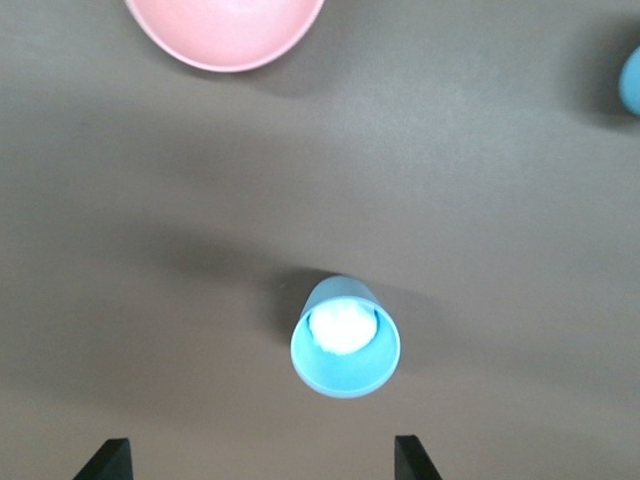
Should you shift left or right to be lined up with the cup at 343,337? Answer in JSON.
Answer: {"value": "right"}
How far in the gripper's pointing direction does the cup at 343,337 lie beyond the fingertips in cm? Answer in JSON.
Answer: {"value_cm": 20.8}
